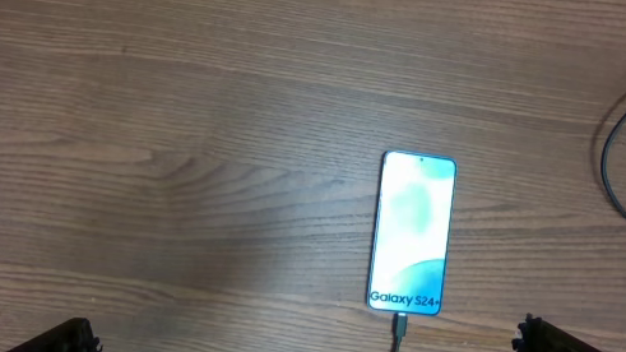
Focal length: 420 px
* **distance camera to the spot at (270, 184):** 40.3 centimetres
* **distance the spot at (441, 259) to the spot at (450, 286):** 3.3 centimetres
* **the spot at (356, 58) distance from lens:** 42.6 centimetres
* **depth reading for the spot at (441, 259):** 41.4 centimetres
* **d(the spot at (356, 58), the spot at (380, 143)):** 8.9 centimetres
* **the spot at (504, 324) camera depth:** 42.8 centimetres
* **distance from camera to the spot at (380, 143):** 42.2 centimetres
